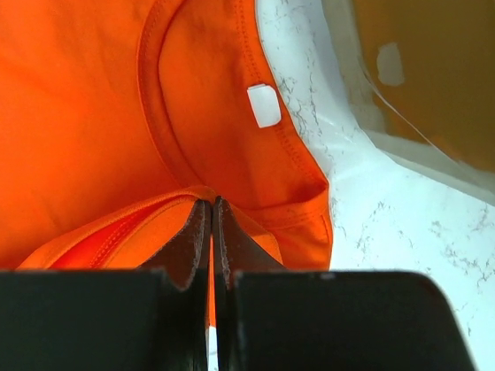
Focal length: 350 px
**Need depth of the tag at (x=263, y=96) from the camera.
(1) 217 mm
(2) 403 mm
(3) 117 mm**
1

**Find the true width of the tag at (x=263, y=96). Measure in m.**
0.016 m

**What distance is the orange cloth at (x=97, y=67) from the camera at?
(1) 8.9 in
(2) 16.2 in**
1

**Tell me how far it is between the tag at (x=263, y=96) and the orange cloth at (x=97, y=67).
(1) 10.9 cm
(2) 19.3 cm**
1

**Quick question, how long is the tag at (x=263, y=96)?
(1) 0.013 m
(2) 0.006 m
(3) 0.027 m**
3

